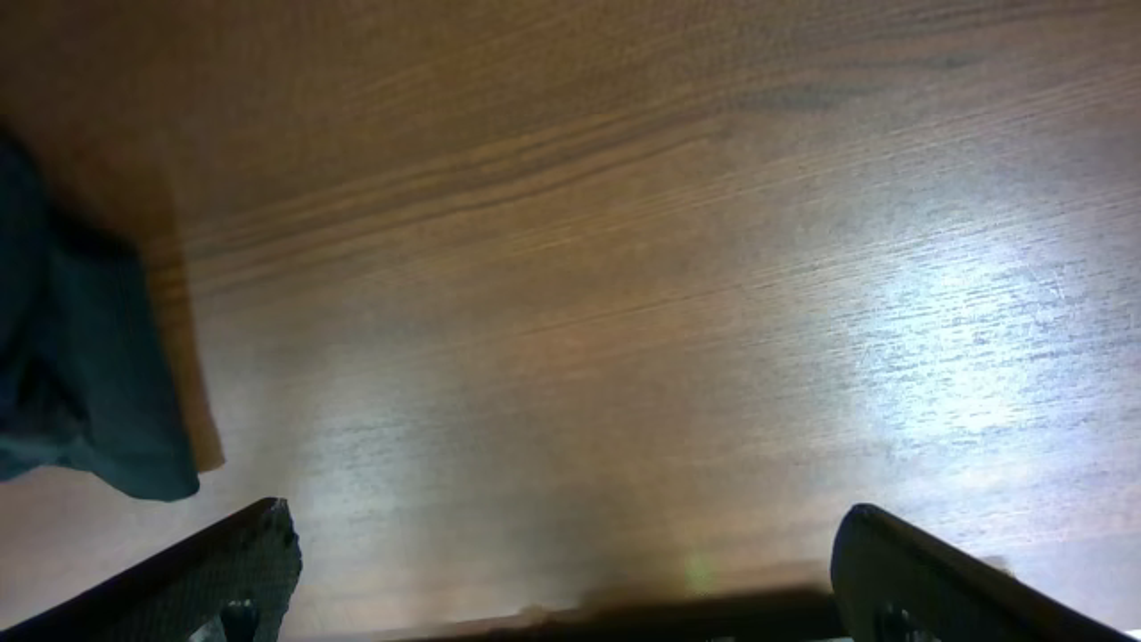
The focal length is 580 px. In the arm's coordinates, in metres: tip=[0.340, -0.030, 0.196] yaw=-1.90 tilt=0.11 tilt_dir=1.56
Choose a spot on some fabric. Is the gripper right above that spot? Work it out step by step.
Fabric: at (90, 400)
Going straight down, the gripper lands at: (612, 201)
Gap right in the image ≈ -0.314 m
Gap up in the image ≈ -0.127 m
Image right, in the arm's axes = (cos(yaw), sin(yaw)) = (cos(-1.90), sin(-1.90)) = (-0.323, -0.946)
Image up, in the arm's axes = (-sin(yaw), cos(yaw)) = (0.946, -0.323)
Move = gap right · image right + gap up · image up = -0.314 · (-0.323, -0.946) + (-0.127) · (0.946, -0.323) = (-0.019, 0.338) m
Goal = tip + move = (0.340, -0.030) + (-0.019, 0.338) = (0.321, 0.308) m
Length of the move = √((-0.019)² + 0.338²) = 0.339 m
Lined up (within 0.02 m)? 0.339 ≥ 0.02, so no
